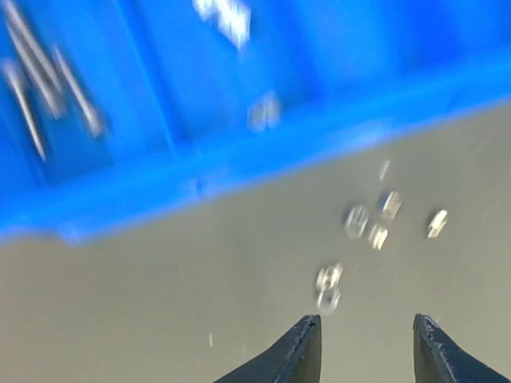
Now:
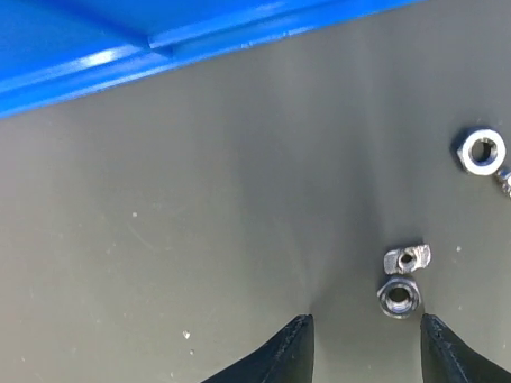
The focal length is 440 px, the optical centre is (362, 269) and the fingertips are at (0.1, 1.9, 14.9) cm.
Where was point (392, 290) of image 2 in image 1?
[328, 294]
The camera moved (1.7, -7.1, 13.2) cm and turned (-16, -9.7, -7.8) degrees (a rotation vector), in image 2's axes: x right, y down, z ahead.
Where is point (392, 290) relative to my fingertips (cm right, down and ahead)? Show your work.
Match in image 1: (328, 294)
Lens distortion: small
Without the rotation = (328, 294) rotated by (16, 9.7, 7.8) degrees = (408, 170)
Shift in y = 170 - 290 = -120 px
Pixels from centre = 170 - 269 = -99 px
Depth = (focal length * move down - pixels from centre * move ahead) / shift = (440 * (-7.1) - (-99) * 13.2) / (-120) = (-3124 - (-1306.8)) / (-120) = -1817.2 / (-120) = 15.1 cm
Right of the camera = (x - centre x) * depth / focal length = (392 - 362) * 15.1 / 440 = 1.0 cm
Down from the camera = (y - centre y) * depth / focal length = (290 - 269) * 15.1 / 440 = 0.7 cm
Offset = (right, down, depth) - fingertips = (1.0, 0.7, 15.1) - (0.1, 1.9, 14.9) = (0.9, -1.2, 0.2) cm
Between the fingers? maybe
